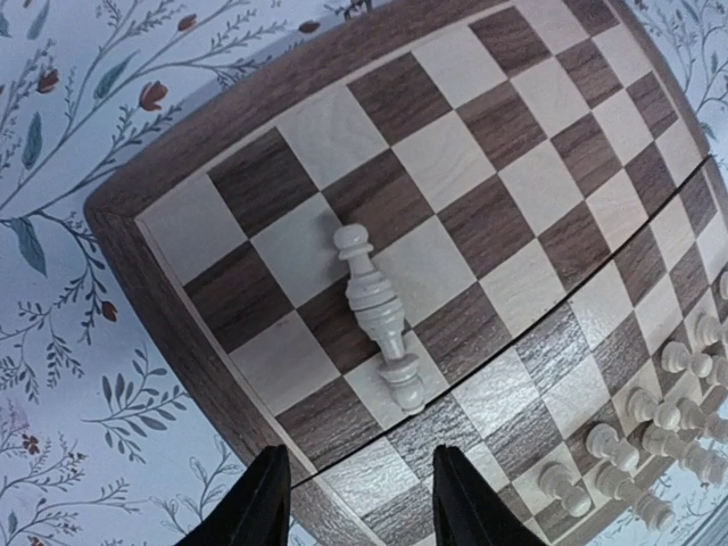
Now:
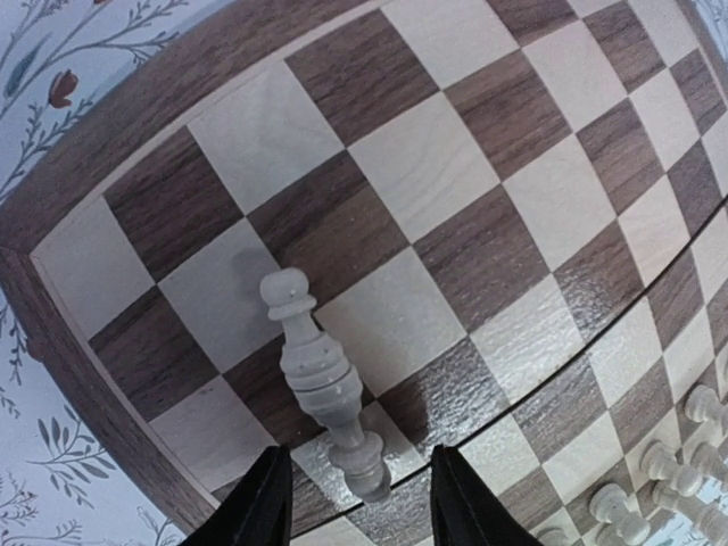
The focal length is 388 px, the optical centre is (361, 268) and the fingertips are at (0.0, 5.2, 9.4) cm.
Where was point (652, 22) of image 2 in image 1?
[612, 53]
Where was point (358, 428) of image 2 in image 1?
[401, 344]
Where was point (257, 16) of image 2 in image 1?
[326, 53]
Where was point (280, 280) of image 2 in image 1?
[348, 231]
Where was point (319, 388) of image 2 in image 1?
[374, 306]
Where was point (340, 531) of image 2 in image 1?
[381, 452]
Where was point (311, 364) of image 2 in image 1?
[369, 289]
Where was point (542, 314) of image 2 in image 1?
[531, 268]
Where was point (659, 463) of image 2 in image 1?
[641, 405]
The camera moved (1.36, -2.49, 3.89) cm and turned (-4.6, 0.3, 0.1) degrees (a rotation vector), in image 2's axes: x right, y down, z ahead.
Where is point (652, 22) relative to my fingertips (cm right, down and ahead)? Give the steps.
Same point in image 1: (612, 53)
Lens distortion: too large to triangulate
Depth ≈ 9.7 cm
Right of the camera ≈ 11.0 cm
Down from the camera ≈ -9.3 cm
Offset = (right, down, depth) − fingertips = (11.0, -9.3, 9.7) − (0.0, 5.2, 9.4) = (11.0, -14.5, 0.3) cm
Between the fingers? no
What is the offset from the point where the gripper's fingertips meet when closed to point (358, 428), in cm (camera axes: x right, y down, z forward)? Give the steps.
Same point in image 1: (401, 344)
Lens distortion: small
Without the rotation = (401, 344) rotated by (4.6, -0.3, -0.1) degrees = (399, 312)
Parallax in y = 312 − 428 = -116 px
Pixels from centre = 312 − 268 = 44 px
Depth = (focal length × move down − pixels from centre × move ahead) ÷ parallax = (388 × (-2.49) − 44 × 3.89) ÷ (-116) = (-966.12 − 171.16) ÷ (-116) = -1137.28 ÷ (-116) = 9.8 cm
Right of the camera ≈ -0.1 cm
Down from the camera ≈ 4.3 cm
Offset = (right, down, depth) − fingertips = (-0.1, 4.3, 9.8) − (0.0, 5.2, 9.4) = (-0.1, -0.9, 0.4) cm
Between the fingers? maybe
